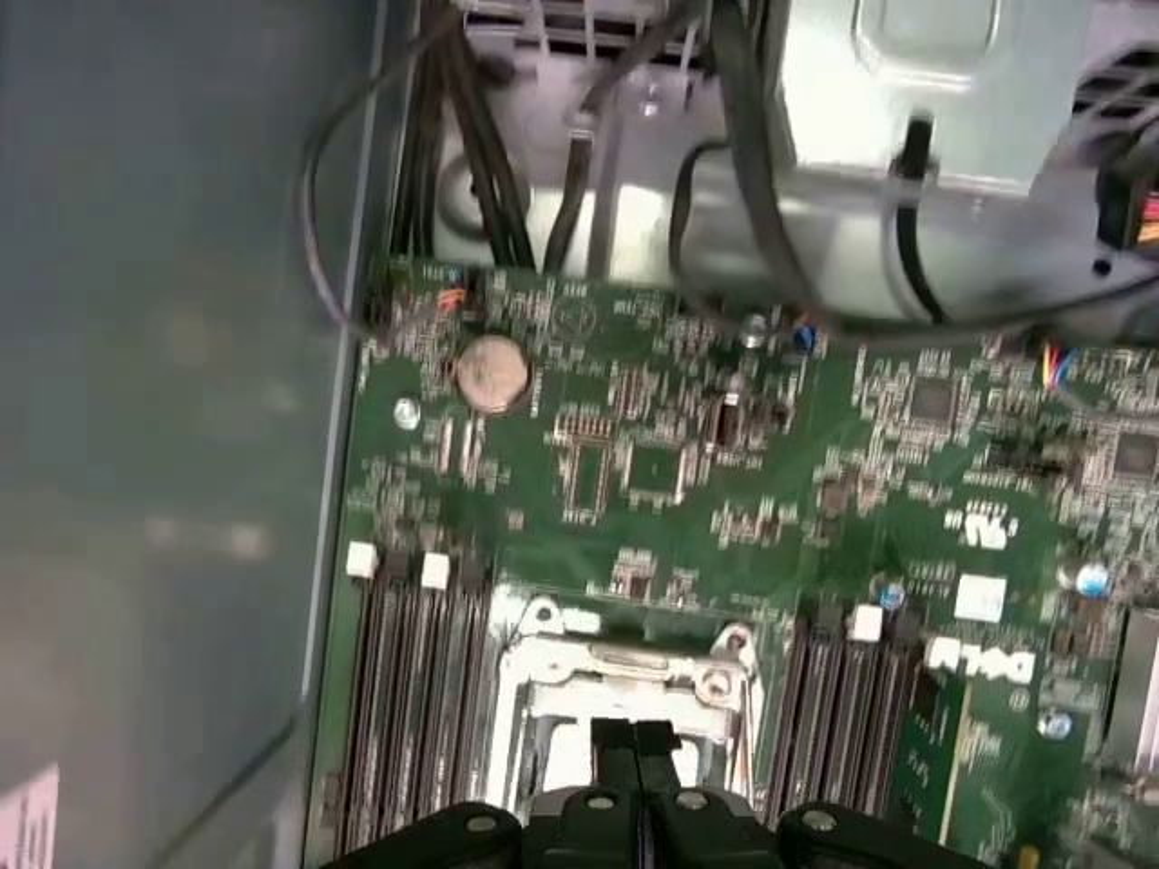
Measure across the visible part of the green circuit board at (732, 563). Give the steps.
True size ≈ 22.5 cm
Opposite edges: (343, 508), (1123, 619)
Size in the image = √((1123 − 343)² + (619 − 508)²) = 788 px
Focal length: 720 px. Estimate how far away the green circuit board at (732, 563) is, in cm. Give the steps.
Distance = focal length × true size / size in the image = 720 × 22.5 / 788 = 20.6 cm
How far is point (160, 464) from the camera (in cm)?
12.7
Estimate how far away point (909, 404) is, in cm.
20.0
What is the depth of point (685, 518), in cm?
20.5
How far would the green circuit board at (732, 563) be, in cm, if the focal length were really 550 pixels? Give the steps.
Distance = focal length × true size / size in the image = 550 × 22.5 / 788 = 15.7 cm
